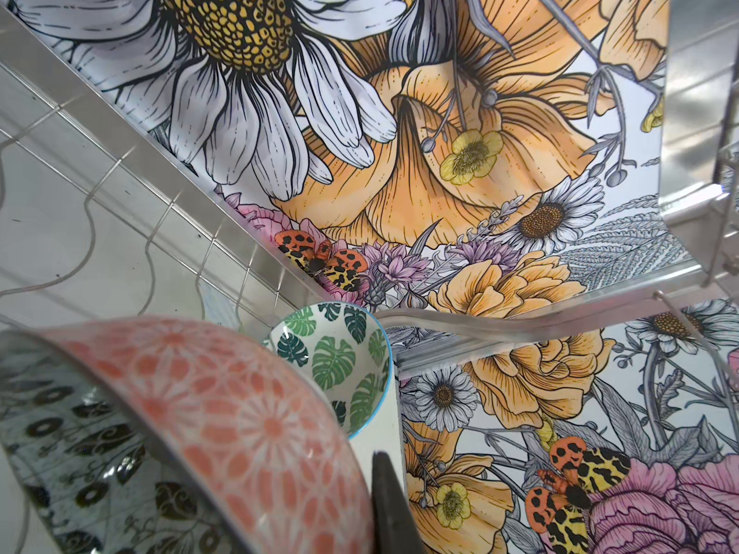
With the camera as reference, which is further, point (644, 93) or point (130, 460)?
point (644, 93)

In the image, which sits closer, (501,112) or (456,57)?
(456,57)

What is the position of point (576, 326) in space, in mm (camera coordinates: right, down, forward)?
(143, 33, 222)

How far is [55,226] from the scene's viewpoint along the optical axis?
16.2 cm

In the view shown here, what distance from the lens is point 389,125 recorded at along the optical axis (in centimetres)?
31.9

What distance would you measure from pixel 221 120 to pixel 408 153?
0.629 feet

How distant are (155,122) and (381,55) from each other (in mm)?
226

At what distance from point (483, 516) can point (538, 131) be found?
0.501 m

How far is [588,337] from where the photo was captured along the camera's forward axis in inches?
20.73

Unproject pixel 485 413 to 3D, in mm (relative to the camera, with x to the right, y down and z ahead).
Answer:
(202, 227, 546)

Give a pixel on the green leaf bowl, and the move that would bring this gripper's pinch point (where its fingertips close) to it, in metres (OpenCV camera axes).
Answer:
[332, 365], offset (-0.030, 0.023, 0.194)

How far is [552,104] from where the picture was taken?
0.316 m

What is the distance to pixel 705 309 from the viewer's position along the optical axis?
1.547 feet

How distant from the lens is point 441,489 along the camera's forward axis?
51.6 cm

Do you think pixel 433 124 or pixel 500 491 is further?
pixel 500 491

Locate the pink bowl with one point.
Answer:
(230, 421)

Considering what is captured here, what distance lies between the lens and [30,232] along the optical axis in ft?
0.498

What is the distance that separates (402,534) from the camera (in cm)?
6.0

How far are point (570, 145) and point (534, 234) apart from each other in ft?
0.388
